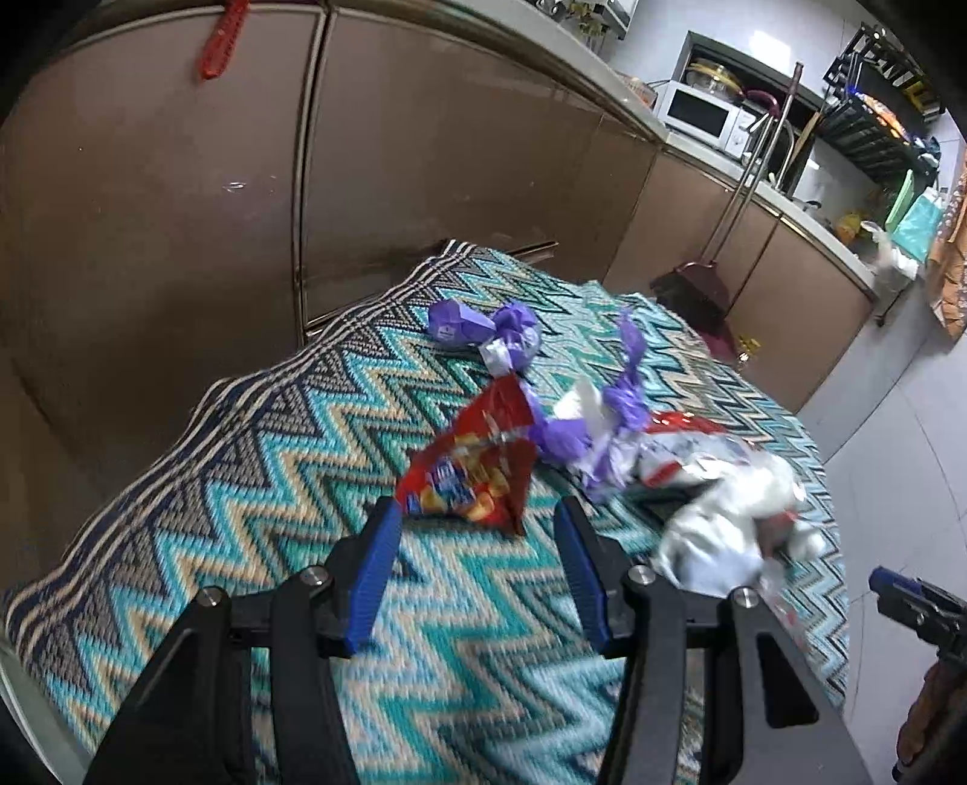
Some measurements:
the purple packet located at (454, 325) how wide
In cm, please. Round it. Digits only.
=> 5
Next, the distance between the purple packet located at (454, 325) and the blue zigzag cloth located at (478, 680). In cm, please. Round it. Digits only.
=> 24
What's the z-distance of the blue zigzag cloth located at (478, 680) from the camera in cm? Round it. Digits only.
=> 14
